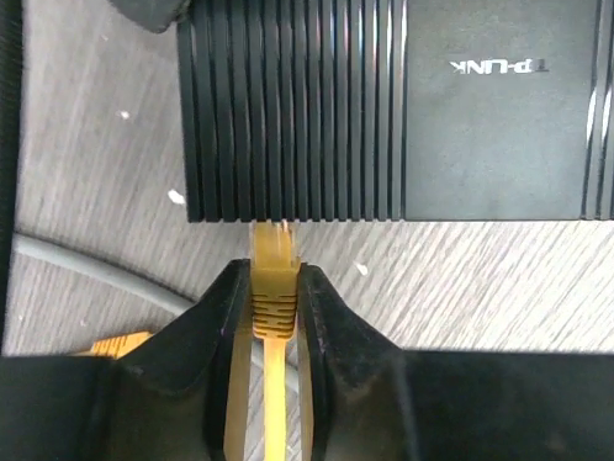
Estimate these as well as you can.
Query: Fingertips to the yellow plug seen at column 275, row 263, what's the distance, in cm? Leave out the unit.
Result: 1.4
